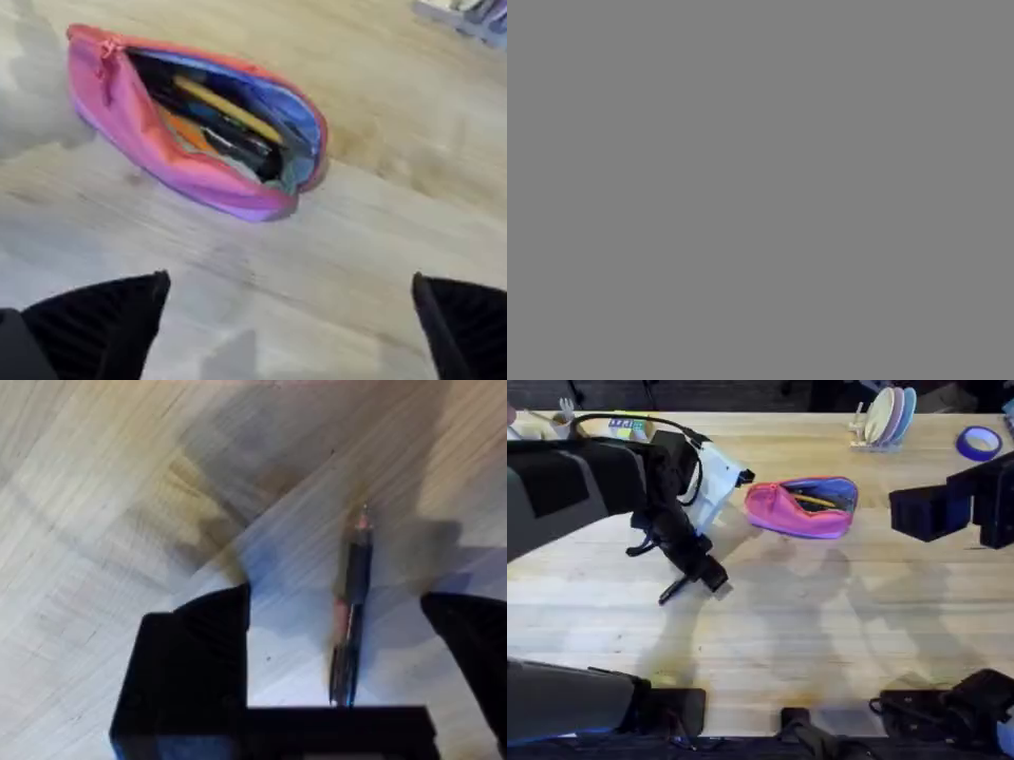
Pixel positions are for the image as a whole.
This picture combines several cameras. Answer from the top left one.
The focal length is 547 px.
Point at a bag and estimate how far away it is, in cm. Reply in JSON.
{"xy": [191, 124], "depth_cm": 45.1}
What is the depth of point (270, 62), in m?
0.508
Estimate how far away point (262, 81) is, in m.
0.415
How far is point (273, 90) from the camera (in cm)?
42.0
